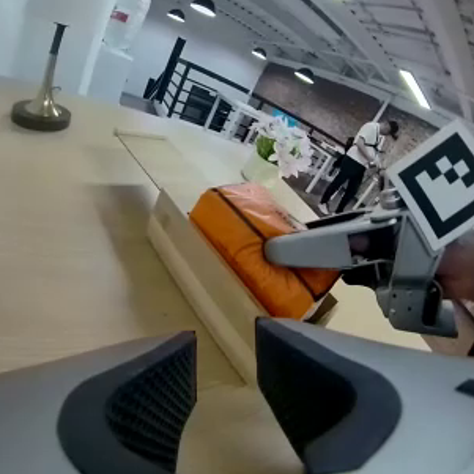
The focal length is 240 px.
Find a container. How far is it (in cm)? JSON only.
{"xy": [189, 263], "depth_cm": 25.1}
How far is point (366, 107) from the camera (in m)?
4.083
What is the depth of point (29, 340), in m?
0.151
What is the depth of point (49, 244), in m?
0.233
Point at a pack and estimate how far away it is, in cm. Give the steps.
Location: (251, 233)
Edges: (211, 188), (313, 306)
Size in pixels = √((313 − 211)² + (306 − 188)²) = 156 px
True size ≈ 14.5 cm
Depth = focal length × true size ÷ size in pixels = 240 × 14.5 ÷ 156 = 22.3 cm
